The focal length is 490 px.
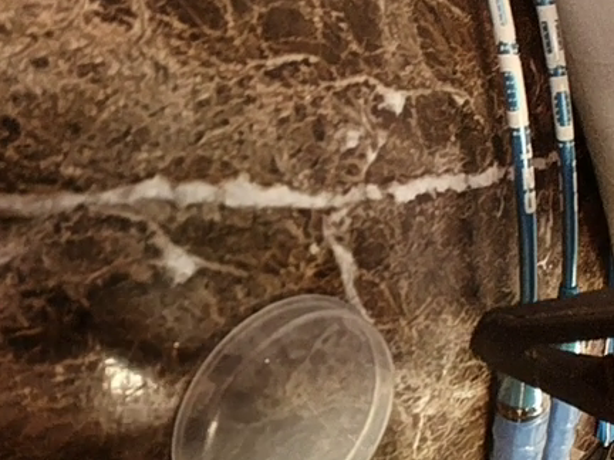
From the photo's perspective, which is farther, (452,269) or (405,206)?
(452,269)

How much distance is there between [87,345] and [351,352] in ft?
0.234

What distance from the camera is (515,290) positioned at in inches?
7.55

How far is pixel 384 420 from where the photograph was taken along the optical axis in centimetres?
14.4

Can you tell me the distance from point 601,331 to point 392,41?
9.5 centimetres

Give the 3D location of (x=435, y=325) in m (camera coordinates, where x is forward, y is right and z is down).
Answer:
(0.154, 0.043, 0.031)

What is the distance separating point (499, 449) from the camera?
192 millimetres

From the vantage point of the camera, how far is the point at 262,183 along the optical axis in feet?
0.335

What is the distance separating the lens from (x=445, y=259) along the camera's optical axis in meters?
0.152

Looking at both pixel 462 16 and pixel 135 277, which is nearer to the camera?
pixel 135 277

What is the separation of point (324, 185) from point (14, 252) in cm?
6.9

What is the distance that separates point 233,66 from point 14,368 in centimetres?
7.1

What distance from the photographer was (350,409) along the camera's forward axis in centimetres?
13.3

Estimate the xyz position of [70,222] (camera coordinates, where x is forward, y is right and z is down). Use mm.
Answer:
(77, -40, -2)

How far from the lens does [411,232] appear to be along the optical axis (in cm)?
13.8

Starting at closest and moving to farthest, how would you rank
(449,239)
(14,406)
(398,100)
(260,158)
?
(14,406)
(260,158)
(398,100)
(449,239)

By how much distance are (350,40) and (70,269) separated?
8.2 centimetres

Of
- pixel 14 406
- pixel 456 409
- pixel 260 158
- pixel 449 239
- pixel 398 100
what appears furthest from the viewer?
pixel 456 409

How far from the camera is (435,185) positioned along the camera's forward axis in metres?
0.142

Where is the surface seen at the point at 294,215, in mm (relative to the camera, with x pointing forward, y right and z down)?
(109, -3, -3)

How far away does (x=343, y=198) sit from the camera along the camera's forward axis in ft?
0.388

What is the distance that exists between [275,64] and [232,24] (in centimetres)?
1.3

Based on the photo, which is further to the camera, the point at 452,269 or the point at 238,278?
the point at 452,269
